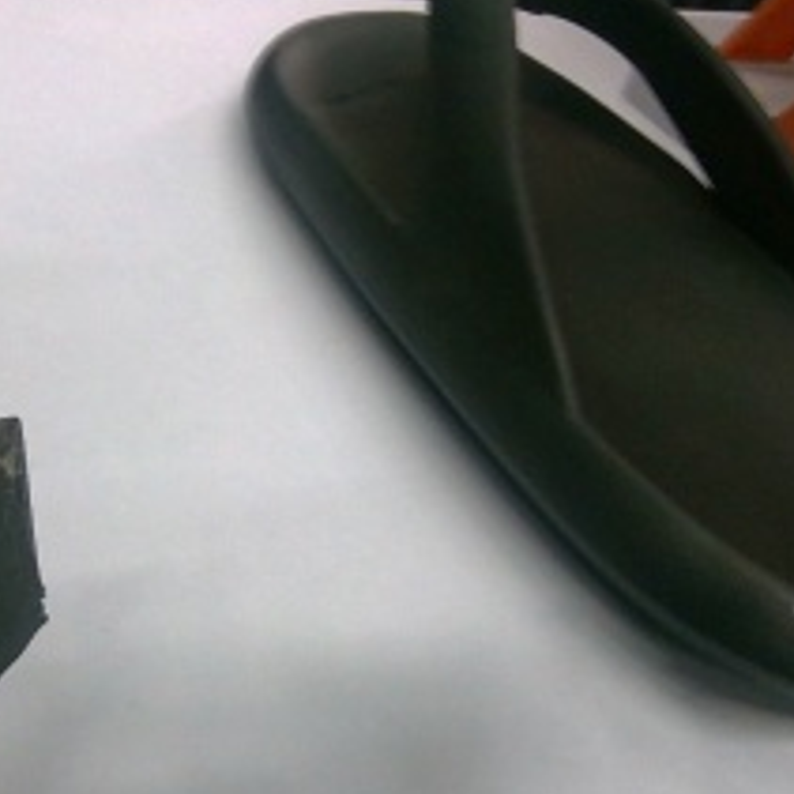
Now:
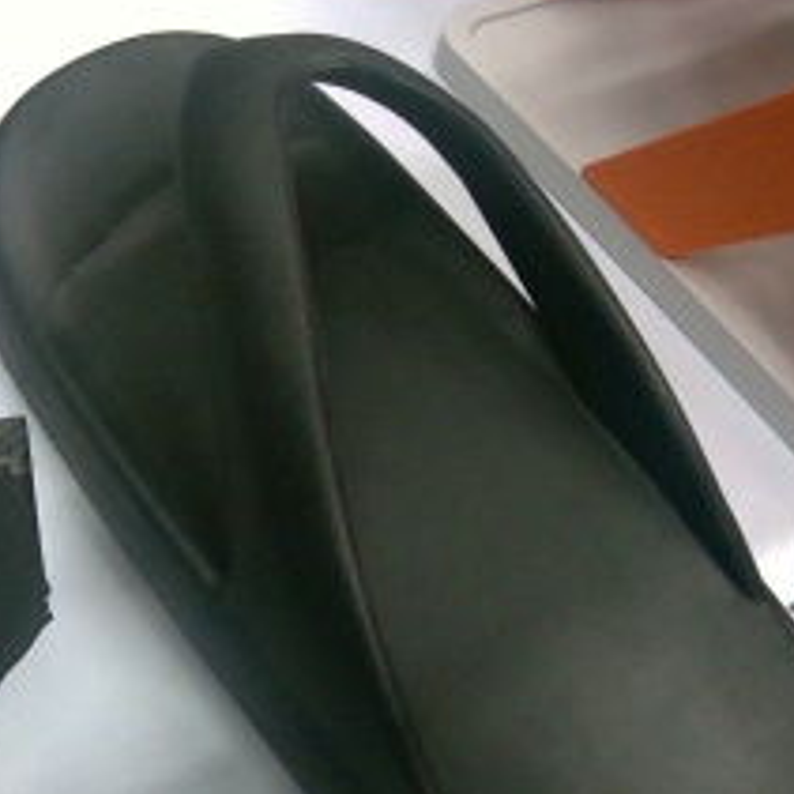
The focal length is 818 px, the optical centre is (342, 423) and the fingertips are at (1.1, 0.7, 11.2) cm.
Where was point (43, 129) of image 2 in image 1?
[321, 36]
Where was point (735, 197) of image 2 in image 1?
out of view
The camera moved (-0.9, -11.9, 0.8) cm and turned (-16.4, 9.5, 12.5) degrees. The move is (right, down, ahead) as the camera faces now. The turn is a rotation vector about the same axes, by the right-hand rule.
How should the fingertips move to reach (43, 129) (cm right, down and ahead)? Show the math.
Match in image 1: (321, 36)
Lens distortion: small
Without the rotation = (321, 36) rotated by (16.4, -9.5, -12.5) degrees = (30, -288)
Shift in y = -288 - 129 = -417 px
Pixels from centre = -288 - 423 = -711 px
Depth = (focal length * move down - pixels from centre * move ahead) / shift = (818 * (-11.9) - (-711) * 0.8) / (-417) = (-9734.2 - (-568.8)) / (-417) = -9165.4 / (-417) = 22.0 cm
Right of the camera = (x - centre x) * depth / focal length = (43 - 342) * 22.0 / 818 = -8.0 cm
Down from the camera = (y - centre y) * depth / focal length = (129 - 423) * 22.0 / 818 = -7.9 cm
Offset = (right, down, depth) - fingertips = (-8.0, -7.9, 22.0) - (1.1, 0.7, 11.2) = (-9.1, -8.6, 10.8) cm
Between the fingers? no
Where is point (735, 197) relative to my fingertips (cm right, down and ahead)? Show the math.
Match in image 1: out of view, so can't triangulate
Estimated depth ≈ 19.7 cm
Right of the camera = (x - centre x) * depth / focal length = (735 - 342) * 19.7 / 818 = 9.5 cm
Down from the camera = (y - centre y) * depth / focal length = (197 - 423) * 19.7 / 818 = -5.4 cm
Offset = (right, down, depth) - fingertips = (9.5, -5.4, 19.7) - (1.1, 0.7, 11.2) = (8.4, -6.1, 8.5) cm
Between the fingers? no
